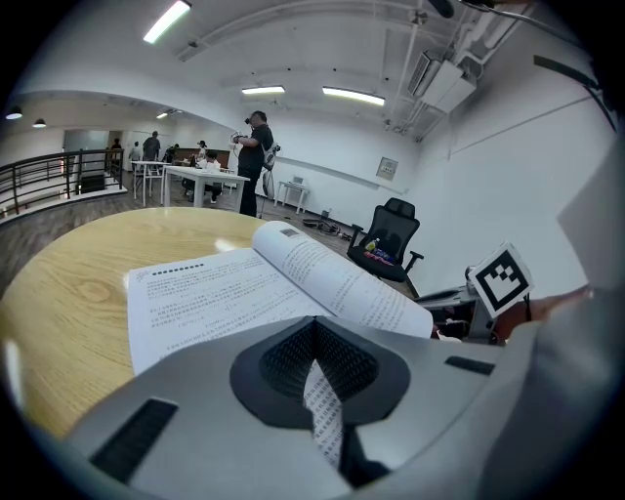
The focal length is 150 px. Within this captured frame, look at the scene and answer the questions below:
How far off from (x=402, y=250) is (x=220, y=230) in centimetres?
155.8

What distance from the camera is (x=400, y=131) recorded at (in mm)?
2944

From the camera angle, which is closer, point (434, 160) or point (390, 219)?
point (390, 219)

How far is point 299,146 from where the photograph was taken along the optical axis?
3.840 metres

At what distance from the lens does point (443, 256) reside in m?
1.425

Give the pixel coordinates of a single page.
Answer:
(321, 411)

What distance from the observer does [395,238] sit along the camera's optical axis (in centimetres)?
143.5

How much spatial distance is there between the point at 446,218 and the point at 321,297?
2276mm

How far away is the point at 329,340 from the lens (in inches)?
3.21

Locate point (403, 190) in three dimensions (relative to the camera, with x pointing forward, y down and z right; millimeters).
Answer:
(3500, -1505, 2475)

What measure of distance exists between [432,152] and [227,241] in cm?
389.2

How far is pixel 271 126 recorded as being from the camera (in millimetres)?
3783

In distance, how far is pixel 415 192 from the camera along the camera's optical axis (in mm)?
2898

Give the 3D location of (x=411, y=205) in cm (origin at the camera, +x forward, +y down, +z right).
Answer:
(140.5, -44.5, 108.0)

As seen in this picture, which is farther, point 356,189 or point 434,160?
point 356,189

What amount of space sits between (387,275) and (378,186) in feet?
11.436

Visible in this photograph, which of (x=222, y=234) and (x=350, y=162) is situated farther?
(x=350, y=162)

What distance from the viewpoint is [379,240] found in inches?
59.24
